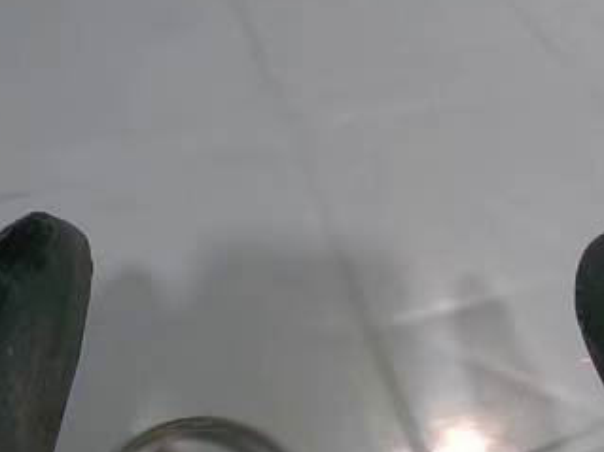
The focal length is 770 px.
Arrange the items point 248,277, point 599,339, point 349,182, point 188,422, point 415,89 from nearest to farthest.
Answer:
point 599,339, point 188,422, point 248,277, point 349,182, point 415,89

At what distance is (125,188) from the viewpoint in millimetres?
201

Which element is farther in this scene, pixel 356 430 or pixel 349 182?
pixel 349 182

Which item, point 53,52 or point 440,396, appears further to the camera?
point 53,52

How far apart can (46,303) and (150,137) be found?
0.451 ft

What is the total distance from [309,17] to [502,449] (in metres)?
0.173

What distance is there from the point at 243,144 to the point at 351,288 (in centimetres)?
5.9

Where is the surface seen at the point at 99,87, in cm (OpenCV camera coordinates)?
(-6.2, -4.2, 23.1)

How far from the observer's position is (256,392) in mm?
161

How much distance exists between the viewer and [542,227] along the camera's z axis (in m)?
0.212

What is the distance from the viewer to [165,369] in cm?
16.1

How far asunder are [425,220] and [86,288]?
0.394 ft

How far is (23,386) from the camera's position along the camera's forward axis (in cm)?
7.6

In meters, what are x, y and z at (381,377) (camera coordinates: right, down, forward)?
(0.017, 0.033, 0.169)

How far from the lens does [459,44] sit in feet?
0.912

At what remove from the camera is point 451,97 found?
25.3cm

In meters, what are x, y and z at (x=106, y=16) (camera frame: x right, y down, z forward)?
(-0.067, -0.072, 0.261)

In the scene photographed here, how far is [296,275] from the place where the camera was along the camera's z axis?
18.7 cm

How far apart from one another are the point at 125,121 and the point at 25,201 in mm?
42

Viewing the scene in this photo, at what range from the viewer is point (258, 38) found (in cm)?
26.2

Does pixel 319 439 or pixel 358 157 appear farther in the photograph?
pixel 358 157

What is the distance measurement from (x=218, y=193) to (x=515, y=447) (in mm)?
96

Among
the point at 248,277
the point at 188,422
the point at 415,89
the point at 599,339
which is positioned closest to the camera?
the point at 599,339
